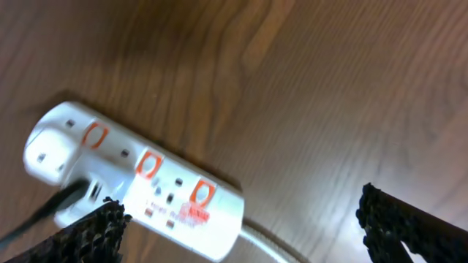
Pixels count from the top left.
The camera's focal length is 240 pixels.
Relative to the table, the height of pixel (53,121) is 0.027 m.
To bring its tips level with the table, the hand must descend 0.137 m.
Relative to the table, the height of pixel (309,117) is 0.000 m.
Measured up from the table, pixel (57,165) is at 0.036 m.
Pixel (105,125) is 0.018 m above the table.
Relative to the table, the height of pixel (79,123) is 0.023 m.
